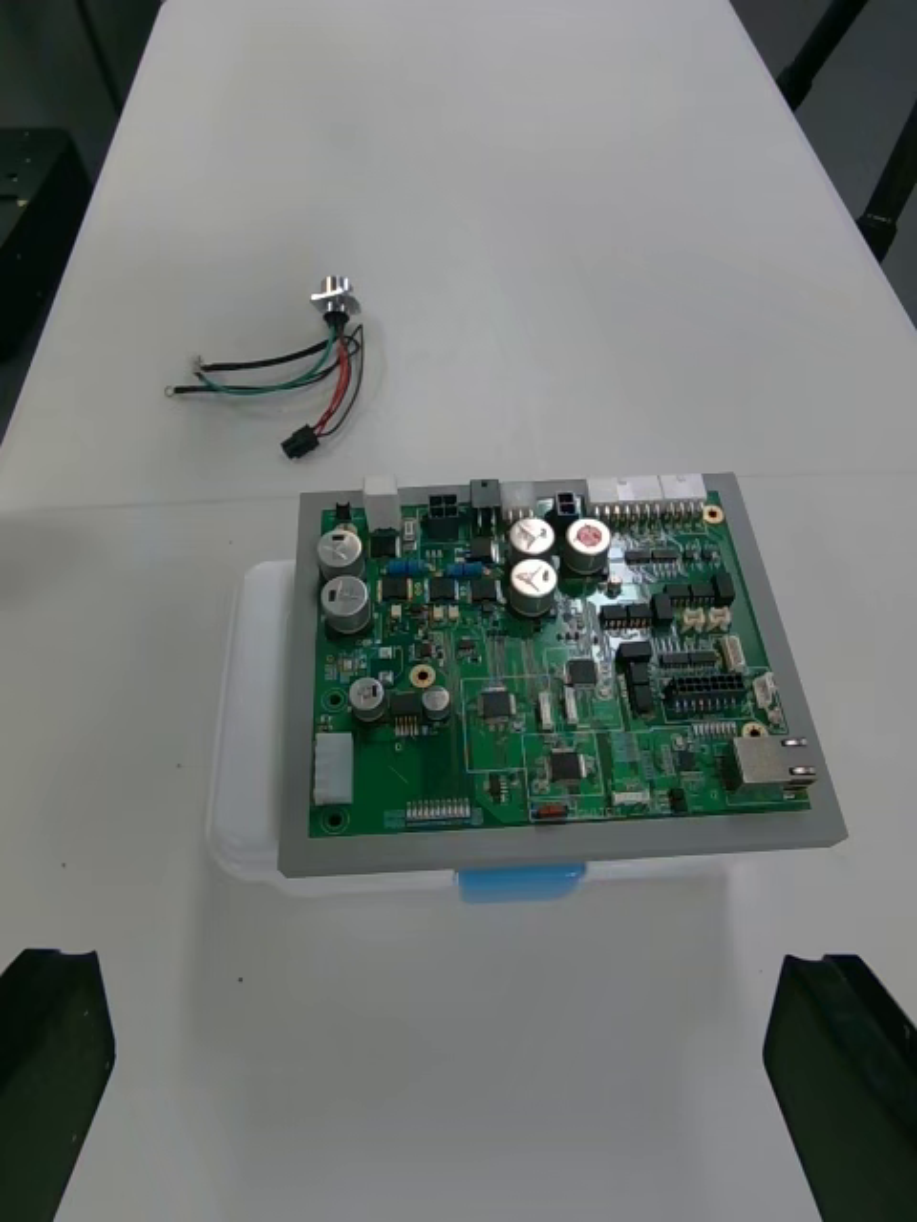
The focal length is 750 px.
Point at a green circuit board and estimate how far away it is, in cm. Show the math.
Position in the image: (612, 697)
Endpoints: (316, 673), (765, 653)
Apparent size = √((765 - 316)² + (673 - 653)²) = 449 px
Real size ≈ 16.8 cm
Depth = focal length × real size / apparent size = 750 × 16.8 / 449 = 28.1 cm
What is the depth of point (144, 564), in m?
0.48
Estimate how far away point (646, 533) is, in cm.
30.7
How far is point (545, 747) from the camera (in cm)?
26.6
